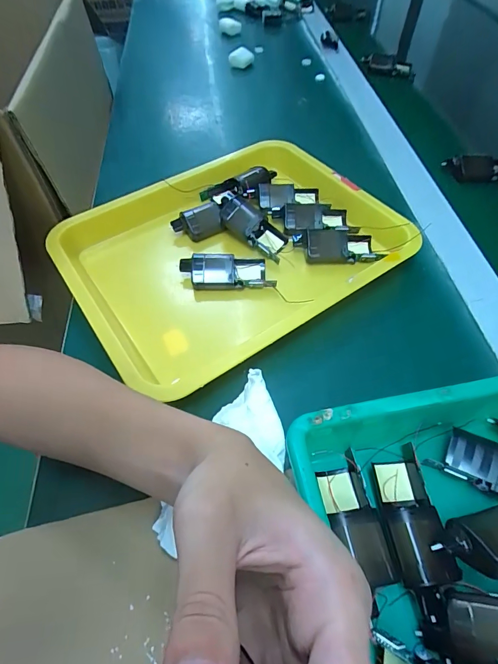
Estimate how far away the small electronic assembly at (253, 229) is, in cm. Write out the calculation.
Edges: (219, 205), (285, 246)
Actual span ≈ 8.5 cm
Span in the image = √((285 - 219)² + (246 - 205)²) = 78 px
Focal length ≈ 380 px
Depth = focal length × actual span / span in the image = 380 × 8.5 / 78 = 41.4 cm
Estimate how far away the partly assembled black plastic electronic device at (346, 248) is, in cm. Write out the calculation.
Edges: (305, 253), (387, 253)
Actual span ≈ 8.8 cm
Span in the image = 387 - 305 = 82 px
Depth = focal length × actual span / span in the image = 380 × 8.8 / 82 = 40.8 cm
